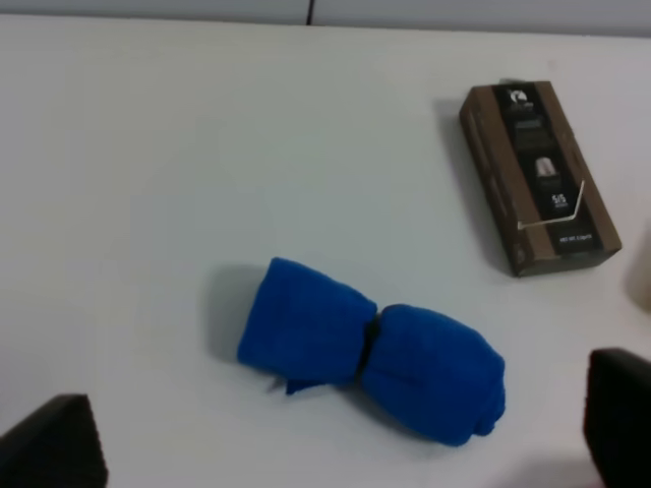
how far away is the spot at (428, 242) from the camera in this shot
Roughly 44.1cm.
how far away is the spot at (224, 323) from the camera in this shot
Roughly 38.8cm.
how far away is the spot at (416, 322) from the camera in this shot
Roughly 34.9cm.
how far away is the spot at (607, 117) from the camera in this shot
Roughly 53.2cm.
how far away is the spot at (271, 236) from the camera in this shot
Roughly 42.6cm.
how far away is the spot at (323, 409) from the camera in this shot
Roughly 36.8cm.
